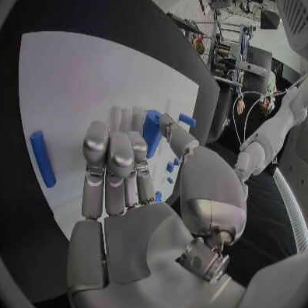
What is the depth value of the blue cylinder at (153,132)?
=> Around 6.1 inches
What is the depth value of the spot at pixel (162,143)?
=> Around 9.3 inches
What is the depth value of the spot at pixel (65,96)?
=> Around 3.1 inches
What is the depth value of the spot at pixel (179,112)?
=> Around 9.7 inches
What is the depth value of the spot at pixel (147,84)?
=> Around 5.8 inches
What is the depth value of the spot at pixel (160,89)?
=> Around 6.8 inches
